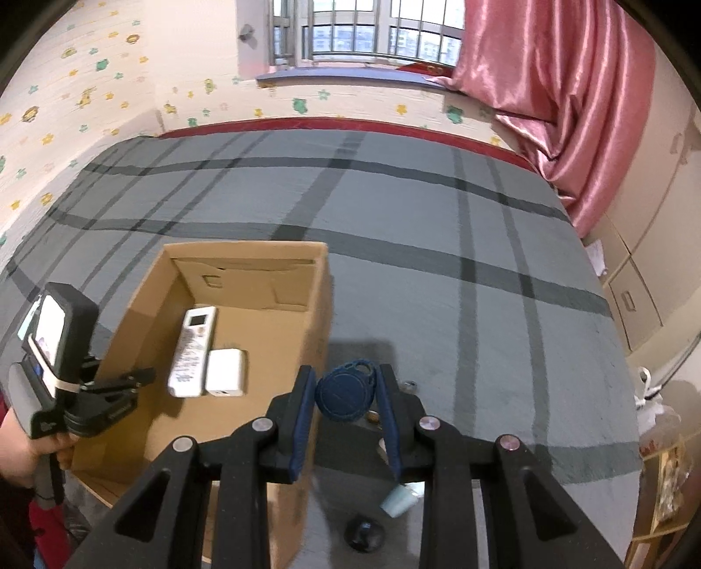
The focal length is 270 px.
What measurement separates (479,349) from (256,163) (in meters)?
0.682

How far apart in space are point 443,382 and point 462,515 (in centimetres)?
27.5

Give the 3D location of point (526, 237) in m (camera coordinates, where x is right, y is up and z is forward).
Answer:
(0.387, 0.142, 0.470)

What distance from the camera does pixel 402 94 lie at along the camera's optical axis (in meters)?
0.875

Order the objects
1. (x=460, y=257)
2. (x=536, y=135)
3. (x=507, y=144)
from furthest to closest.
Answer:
(x=507, y=144)
(x=536, y=135)
(x=460, y=257)

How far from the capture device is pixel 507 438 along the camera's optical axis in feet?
0.205

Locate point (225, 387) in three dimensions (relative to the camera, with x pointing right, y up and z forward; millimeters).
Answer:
(-132, -92, 265)

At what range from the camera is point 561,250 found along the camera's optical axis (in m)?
0.448

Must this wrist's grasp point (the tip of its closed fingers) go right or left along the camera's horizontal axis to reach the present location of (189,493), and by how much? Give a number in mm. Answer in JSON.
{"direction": "left", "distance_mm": 40}

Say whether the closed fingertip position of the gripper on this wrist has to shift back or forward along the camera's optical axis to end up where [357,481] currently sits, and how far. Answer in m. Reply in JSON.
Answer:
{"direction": "forward", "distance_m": 0.100}

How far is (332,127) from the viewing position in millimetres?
964

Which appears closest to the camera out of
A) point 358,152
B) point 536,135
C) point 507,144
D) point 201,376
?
point 201,376

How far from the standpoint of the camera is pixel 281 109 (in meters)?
1.032

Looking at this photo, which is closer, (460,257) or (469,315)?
(469,315)

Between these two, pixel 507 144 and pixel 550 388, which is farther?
pixel 507 144

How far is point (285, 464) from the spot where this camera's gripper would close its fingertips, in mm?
69

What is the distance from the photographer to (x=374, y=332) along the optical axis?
339 mm

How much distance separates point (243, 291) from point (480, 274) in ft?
1.192

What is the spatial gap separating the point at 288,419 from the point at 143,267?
1.690ft

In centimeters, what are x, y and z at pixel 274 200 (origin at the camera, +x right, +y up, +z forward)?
(-14.8, 21.5, 52.0)

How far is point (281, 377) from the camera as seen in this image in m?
0.300

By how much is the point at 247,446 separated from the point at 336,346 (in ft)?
0.865

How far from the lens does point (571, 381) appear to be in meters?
0.278

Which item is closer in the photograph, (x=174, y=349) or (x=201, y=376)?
(x=201, y=376)

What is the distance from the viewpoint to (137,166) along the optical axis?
71.3 cm

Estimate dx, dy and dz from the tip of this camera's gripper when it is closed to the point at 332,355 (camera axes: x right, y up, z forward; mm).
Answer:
(-17, -26, 190)

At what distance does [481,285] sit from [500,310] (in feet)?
0.173
